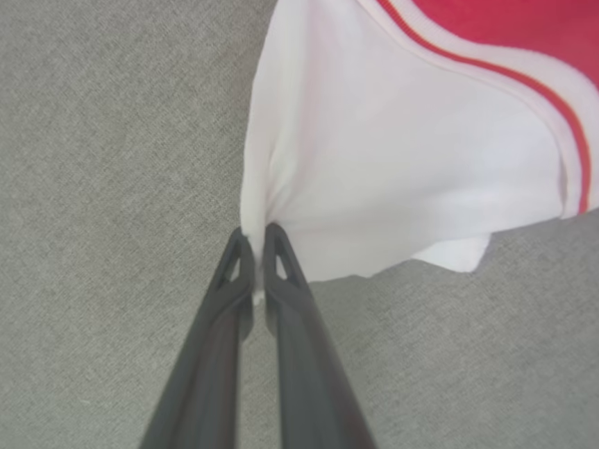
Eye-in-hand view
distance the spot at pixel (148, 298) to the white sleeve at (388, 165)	13.4 cm.
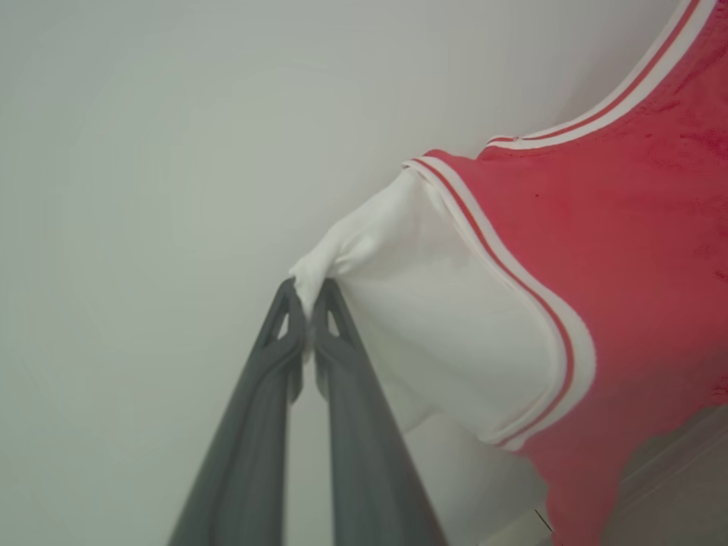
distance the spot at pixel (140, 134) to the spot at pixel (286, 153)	8.0 cm.
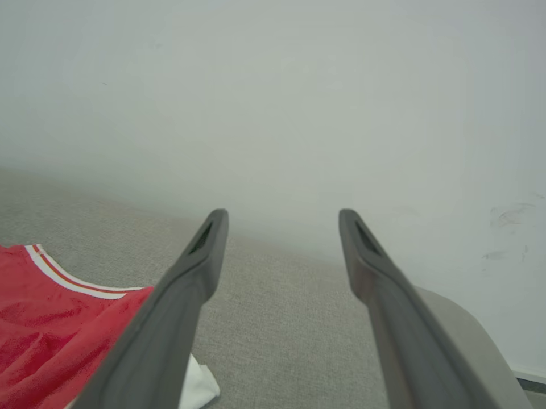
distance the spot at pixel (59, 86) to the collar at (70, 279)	46.8 cm.
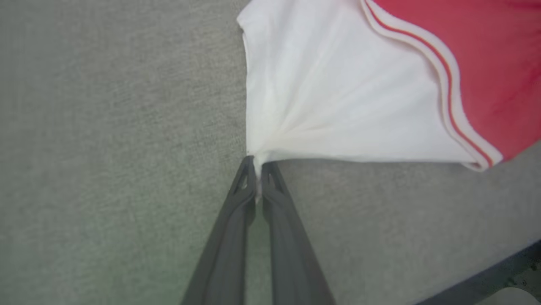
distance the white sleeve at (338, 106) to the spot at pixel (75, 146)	14.9 cm.
